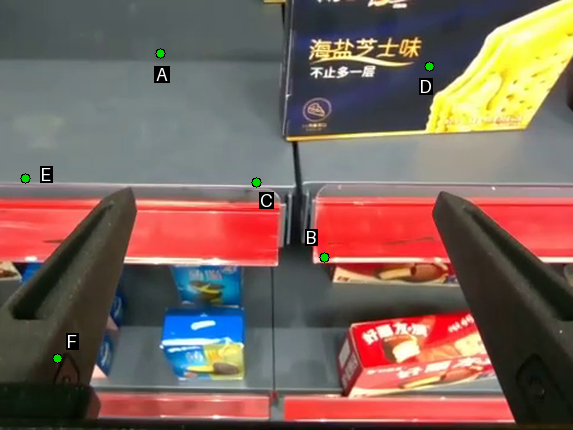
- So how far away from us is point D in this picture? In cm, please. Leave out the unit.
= 21.2
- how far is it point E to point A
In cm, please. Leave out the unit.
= 15.5
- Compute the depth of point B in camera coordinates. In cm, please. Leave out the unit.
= 22.8
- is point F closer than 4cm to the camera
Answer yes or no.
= no
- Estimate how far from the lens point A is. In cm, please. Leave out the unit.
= 31.4
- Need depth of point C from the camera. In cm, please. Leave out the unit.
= 22.5
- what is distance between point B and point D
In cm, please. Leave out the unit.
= 11.8
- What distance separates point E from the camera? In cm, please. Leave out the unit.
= 21.9
